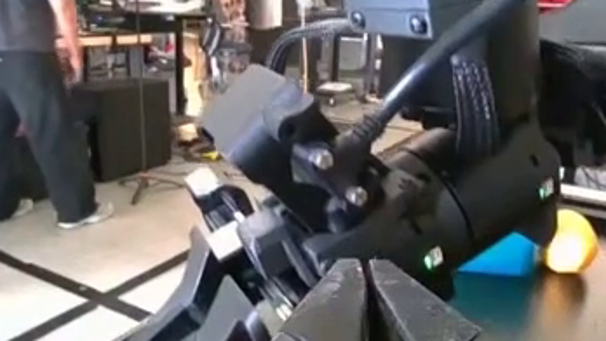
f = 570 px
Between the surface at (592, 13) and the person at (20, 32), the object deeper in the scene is the person at (20, 32).
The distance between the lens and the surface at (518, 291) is 488 millimeters.
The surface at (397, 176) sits 201 millimeters from the camera.
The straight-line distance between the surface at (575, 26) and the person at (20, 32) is 2424 millimeters.
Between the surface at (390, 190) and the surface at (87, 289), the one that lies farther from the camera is the surface at (87, 289).
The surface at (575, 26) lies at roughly 271 millimeters from the camera.
